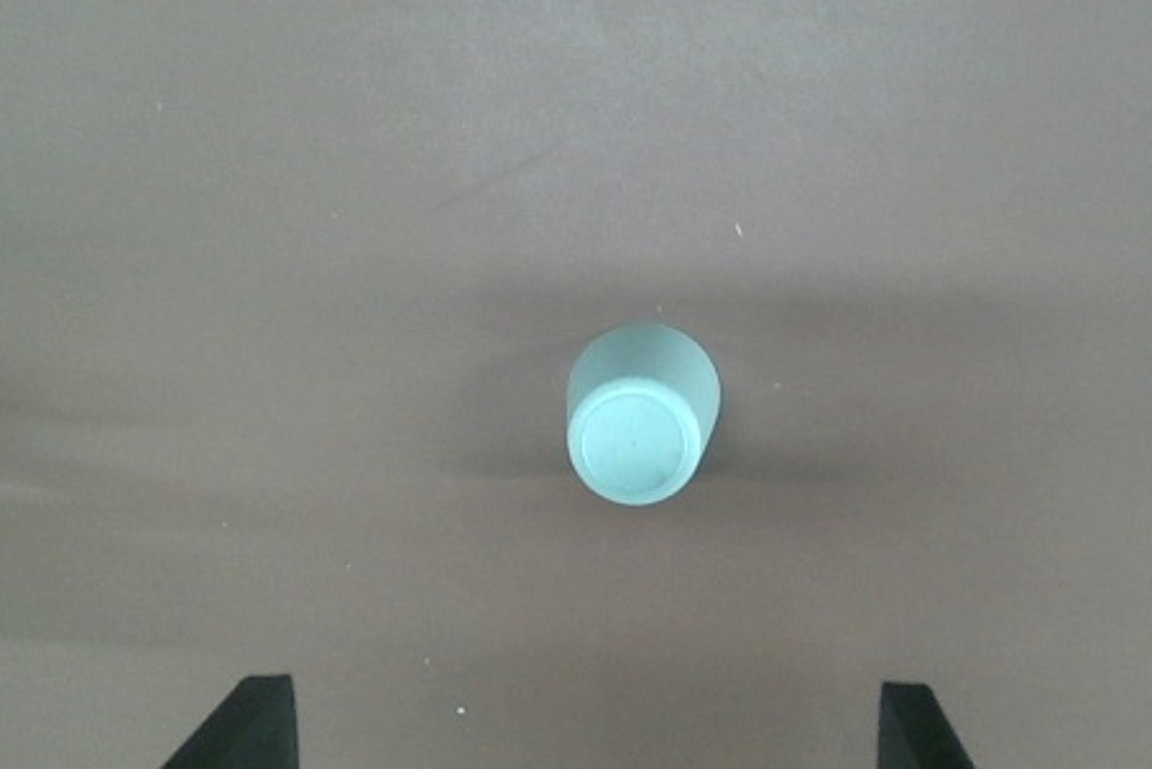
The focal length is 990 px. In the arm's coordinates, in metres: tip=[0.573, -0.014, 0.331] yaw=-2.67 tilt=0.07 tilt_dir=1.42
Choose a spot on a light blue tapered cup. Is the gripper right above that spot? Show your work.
Light blue tapered cup: at (642, 392)
Where the gripper would land: (654, 387)
Error right in the picture ~ -0.005 m
Error up in the picture ~ -0.002 m
Picture right, in the arm's axes = (cos(yaw), sin(yaw)) = (cos(-2.67), sin(-2.67)) = (-0.891, -0.454)
Picture up, in the arm's axes = (-sin(yaw), cos(yaw)) = (0.454, -0.891)
Move = error right * picture right + error up * picture up = -0.005 * (-0.891, -0.454) + (-0.002) * (0.454, -0.891) = (0.004, 0.004) m
Goal = tip + move = (0.573, -0.014) + (0.004, 0.004) = (0.577, -0.010) m
Distance to move = sqrt(0.004**2 + 0.004**2) = 0.006 m
Lined up (within 0.02 m)? 0.006 < 0.02, so yes
